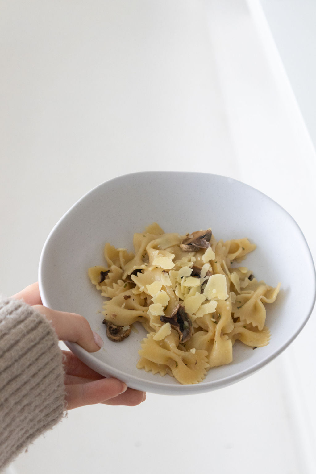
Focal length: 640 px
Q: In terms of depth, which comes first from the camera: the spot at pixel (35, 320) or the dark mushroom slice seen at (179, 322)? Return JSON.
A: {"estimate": "spot at pixel (35, 320)"}
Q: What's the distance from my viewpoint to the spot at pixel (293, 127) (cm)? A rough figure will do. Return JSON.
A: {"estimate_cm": 61}
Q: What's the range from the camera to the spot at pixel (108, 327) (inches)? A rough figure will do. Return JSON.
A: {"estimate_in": 18}
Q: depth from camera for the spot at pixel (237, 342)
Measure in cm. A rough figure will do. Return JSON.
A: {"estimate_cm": 46}
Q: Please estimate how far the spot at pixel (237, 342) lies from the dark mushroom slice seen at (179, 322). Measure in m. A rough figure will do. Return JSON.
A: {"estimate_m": 0.05}
